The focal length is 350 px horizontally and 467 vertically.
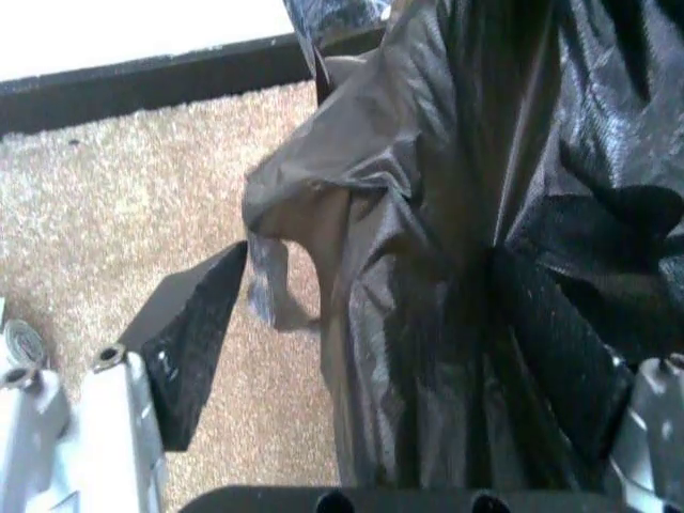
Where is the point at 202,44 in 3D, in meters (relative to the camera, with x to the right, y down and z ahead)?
(-0.143, -0.166, 0.357)

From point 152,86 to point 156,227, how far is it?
0.372 feet

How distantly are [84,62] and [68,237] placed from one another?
0.129m

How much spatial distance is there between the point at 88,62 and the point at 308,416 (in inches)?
13.07

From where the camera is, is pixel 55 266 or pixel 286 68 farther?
pixel 286 68

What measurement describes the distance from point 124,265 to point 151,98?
14.0 cm

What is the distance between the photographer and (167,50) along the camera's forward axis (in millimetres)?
349

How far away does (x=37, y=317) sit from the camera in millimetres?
317

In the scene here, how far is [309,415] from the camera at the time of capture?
0.329 metres

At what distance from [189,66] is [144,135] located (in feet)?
0.251

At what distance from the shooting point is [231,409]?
323 millimetres

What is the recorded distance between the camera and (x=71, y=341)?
0.316 m

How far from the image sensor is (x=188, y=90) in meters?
0.383

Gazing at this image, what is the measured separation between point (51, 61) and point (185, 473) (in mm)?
311

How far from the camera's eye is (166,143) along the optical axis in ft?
1.247

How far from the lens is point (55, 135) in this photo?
362 mm

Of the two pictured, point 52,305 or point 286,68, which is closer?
point 52,305

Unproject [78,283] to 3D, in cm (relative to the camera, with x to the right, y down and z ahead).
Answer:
(-25.2, 1.9, 33.1)

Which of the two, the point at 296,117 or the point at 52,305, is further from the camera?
the point at 296,117

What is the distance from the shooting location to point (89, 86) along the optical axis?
342 millimetres

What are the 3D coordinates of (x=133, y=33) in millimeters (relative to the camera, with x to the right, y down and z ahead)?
(-197, -160, 326)
